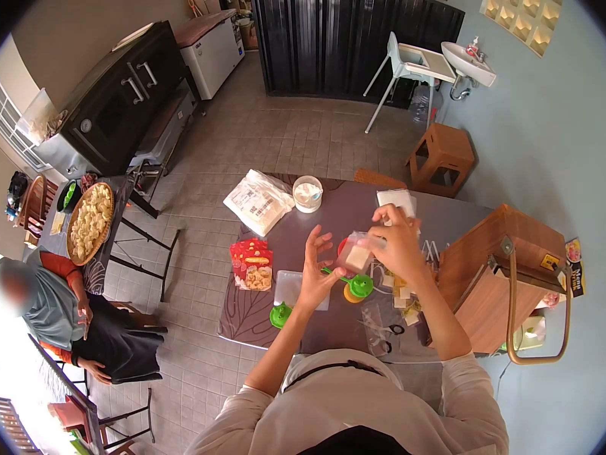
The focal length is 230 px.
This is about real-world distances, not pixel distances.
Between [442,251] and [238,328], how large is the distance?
708 millimetres

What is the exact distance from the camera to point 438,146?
1156 millimetres

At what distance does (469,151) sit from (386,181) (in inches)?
26.45

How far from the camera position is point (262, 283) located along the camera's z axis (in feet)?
2.26

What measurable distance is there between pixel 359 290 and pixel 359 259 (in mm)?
205

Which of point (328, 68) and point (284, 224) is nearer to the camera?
point (284, 224)

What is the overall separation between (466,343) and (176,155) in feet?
7.33

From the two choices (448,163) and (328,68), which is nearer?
(448,163)

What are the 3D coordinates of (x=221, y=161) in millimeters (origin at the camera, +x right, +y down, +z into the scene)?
(-683, -561, 1827)

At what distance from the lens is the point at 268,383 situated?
34.5 centimetres

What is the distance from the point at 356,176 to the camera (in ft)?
3.81

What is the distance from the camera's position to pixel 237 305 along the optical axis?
66.6 centimetres

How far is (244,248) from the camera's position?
73.4cm

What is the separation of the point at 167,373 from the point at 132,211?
133.4 cm

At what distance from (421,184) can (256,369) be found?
1533 mm

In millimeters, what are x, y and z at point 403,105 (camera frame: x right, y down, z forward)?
(890, -1102, 1747)

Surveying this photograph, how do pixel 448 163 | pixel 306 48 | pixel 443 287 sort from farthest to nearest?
pixel 306 48 > pixel 448 163 > pixel 443 287

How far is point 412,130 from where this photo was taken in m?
1.79

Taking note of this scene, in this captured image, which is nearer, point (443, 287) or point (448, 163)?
point (443, 287)

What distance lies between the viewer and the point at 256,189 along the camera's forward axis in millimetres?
771

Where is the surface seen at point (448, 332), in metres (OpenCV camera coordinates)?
(0.243, 0.175, 0.305)

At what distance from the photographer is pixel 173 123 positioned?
5.334 ft

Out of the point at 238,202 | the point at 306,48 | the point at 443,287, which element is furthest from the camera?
the point at 306,48
